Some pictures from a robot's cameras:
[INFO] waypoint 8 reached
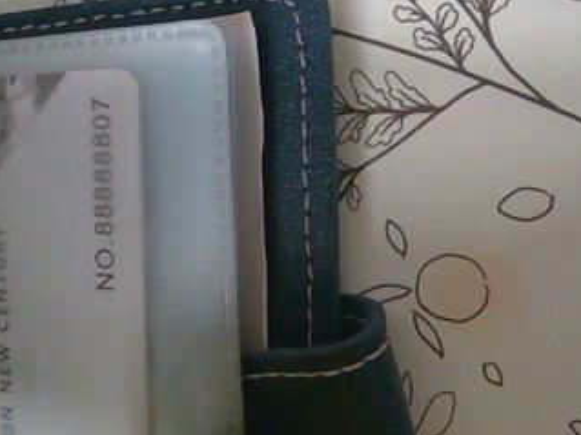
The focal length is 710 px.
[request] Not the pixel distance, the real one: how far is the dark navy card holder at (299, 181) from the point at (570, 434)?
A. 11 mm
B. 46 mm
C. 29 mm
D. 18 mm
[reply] B
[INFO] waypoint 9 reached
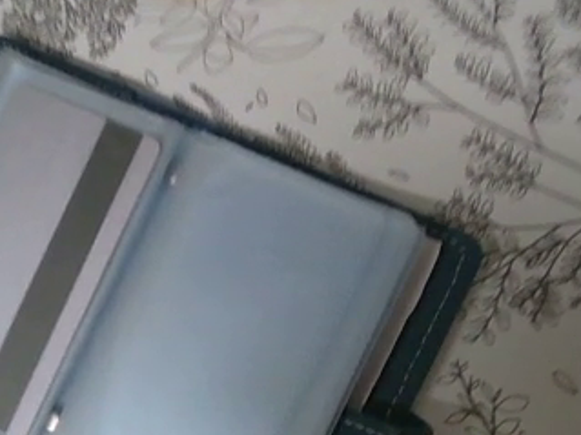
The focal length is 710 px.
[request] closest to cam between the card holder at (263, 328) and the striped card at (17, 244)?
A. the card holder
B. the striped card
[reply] A
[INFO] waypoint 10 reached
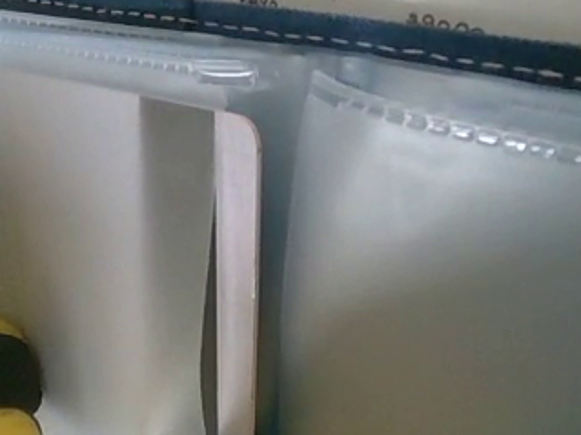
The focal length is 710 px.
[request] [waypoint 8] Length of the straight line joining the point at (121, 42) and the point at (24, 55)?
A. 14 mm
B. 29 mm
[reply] A
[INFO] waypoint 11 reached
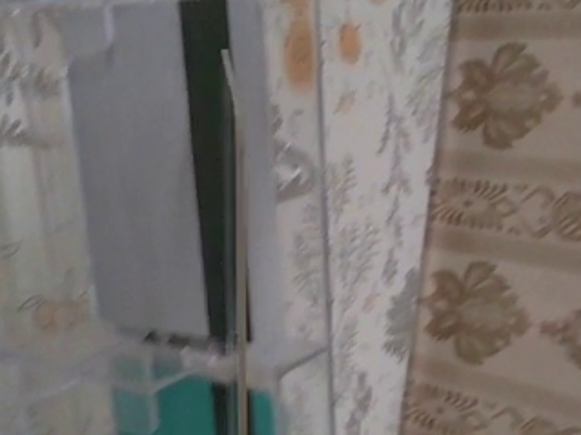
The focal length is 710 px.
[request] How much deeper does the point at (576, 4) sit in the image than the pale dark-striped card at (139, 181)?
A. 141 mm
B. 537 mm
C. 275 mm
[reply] C
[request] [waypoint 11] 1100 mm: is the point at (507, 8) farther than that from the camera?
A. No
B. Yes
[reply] A
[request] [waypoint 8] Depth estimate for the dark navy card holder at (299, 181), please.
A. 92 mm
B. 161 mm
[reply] A
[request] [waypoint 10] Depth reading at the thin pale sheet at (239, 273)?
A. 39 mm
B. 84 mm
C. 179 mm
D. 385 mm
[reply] B
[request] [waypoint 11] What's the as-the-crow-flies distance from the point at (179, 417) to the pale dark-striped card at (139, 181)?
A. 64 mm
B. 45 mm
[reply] A
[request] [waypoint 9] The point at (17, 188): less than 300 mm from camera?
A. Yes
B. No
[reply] A
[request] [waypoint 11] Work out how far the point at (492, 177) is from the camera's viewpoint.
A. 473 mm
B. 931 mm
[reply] A
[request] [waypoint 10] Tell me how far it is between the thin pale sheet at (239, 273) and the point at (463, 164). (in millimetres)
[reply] 28 mm
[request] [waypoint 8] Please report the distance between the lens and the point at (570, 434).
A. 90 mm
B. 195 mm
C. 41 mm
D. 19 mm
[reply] A
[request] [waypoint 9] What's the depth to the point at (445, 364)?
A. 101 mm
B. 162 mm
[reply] B
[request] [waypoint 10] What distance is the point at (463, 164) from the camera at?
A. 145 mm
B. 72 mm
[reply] B
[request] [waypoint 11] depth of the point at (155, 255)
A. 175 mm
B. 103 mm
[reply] A
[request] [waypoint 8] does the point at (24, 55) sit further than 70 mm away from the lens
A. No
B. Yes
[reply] B
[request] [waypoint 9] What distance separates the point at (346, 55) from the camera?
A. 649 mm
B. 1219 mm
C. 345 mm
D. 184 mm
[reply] D
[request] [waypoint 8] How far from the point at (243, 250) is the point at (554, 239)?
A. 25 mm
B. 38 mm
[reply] B
